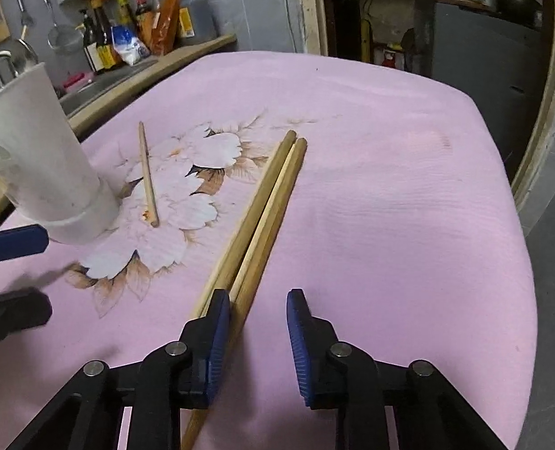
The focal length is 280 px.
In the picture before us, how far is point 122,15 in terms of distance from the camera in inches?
23.27

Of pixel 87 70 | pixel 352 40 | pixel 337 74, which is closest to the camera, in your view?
pixel 337 74

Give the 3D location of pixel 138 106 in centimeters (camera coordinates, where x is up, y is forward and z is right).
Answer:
(17.4, 33.5, -19.8)

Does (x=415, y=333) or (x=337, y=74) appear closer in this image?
(x=415, y=333)

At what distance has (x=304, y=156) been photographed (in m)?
0.206

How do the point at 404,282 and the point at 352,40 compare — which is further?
the point at 352,40

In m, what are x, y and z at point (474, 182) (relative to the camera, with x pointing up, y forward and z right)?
(0.031, 0.162, 0.145)

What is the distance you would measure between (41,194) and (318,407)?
205 mm

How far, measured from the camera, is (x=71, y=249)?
6.51 inches

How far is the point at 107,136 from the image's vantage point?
29.0 centimetres

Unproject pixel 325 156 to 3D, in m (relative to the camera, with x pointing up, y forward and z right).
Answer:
(0.052, 0.202, 0.037)

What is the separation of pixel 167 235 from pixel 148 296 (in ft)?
0.145

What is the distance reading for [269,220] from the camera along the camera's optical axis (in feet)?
0.519

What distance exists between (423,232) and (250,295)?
0.101 metres

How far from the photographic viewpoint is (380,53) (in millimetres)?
1419

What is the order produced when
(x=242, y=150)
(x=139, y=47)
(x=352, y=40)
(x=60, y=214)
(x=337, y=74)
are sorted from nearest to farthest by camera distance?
1. (x=60, y=214)
2. (x=242, y=150)
3. (x=337, y=74)
4. (x=139, y=47)
5. (x=352, y=40)

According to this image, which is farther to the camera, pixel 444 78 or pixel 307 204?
pixel 444 78

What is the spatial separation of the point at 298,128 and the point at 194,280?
158mm

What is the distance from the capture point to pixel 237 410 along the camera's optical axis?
95 mm

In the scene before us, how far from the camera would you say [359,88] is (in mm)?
278

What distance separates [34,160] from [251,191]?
153 millimetres

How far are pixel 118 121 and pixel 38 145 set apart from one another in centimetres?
22.9

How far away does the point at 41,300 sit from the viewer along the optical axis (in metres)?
0.077
